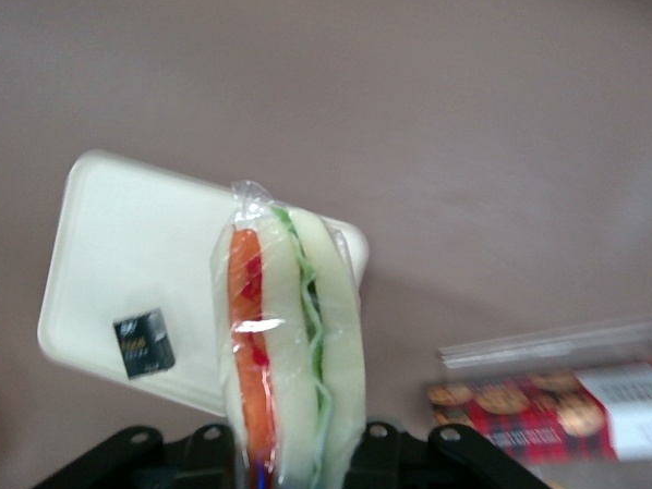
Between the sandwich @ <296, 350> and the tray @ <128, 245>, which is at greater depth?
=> The tray
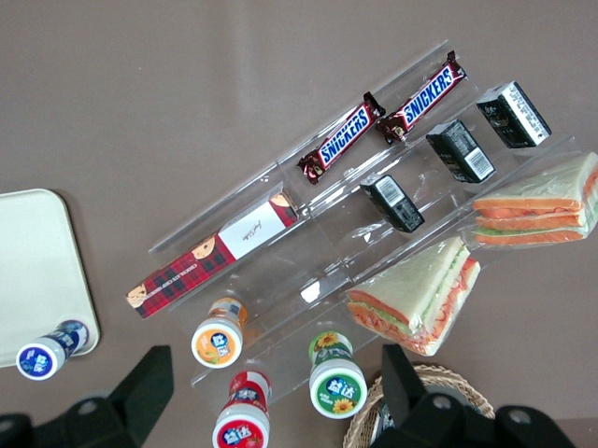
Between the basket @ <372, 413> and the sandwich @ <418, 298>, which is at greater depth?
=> The basket
